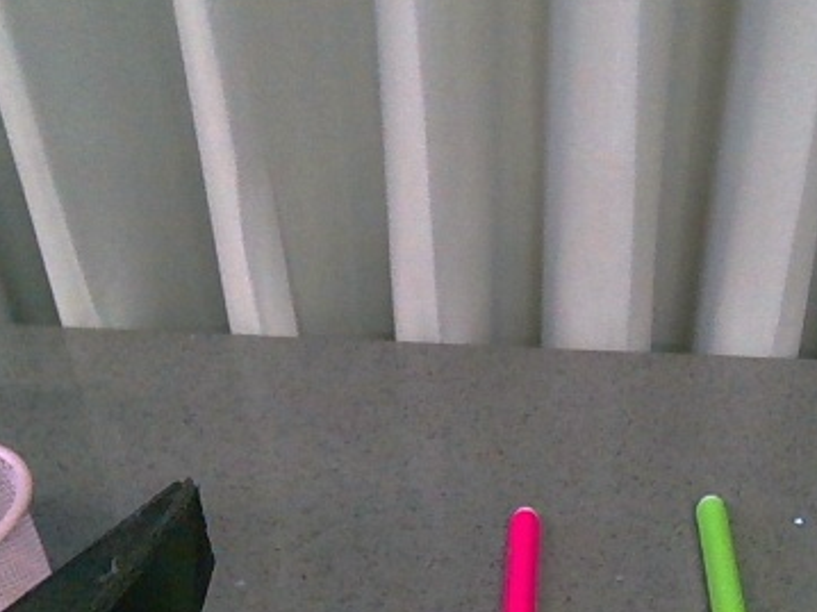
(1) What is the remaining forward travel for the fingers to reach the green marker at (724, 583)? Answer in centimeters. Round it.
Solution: Roughly 23 cm
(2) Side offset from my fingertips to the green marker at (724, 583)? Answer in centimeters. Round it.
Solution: 10 cm to the right
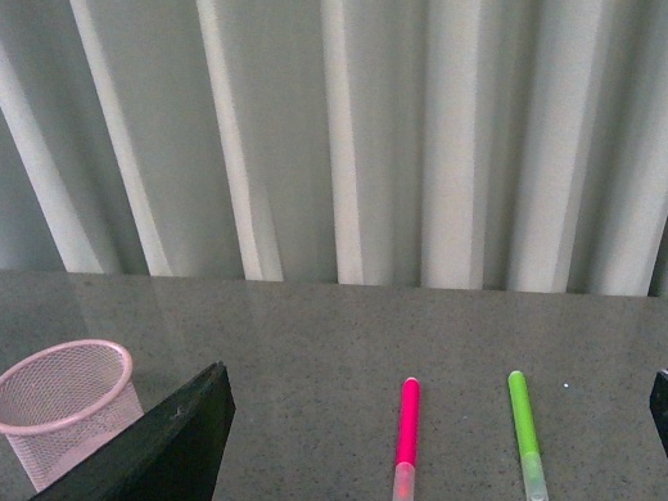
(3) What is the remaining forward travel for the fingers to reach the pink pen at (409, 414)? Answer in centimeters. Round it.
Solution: Roughly 24 cm
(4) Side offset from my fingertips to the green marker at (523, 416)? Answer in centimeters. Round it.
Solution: 10 cm to the right
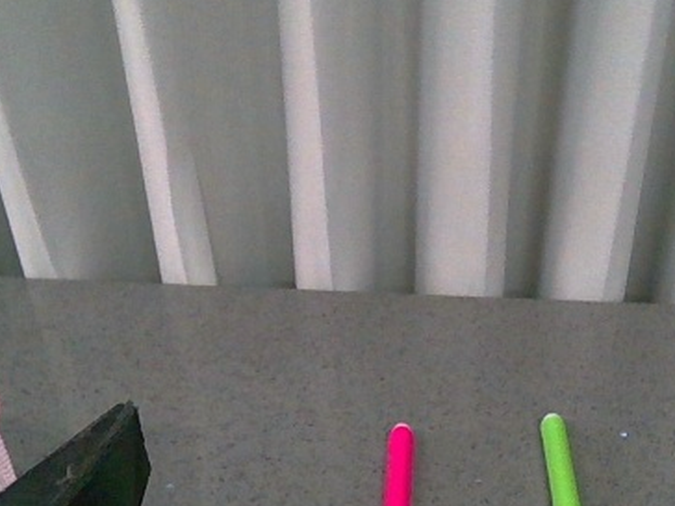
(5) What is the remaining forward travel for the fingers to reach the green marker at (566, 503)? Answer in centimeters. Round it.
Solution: Roughly 22 cm
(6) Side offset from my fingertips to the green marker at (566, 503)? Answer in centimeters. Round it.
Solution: 10 cm to the right
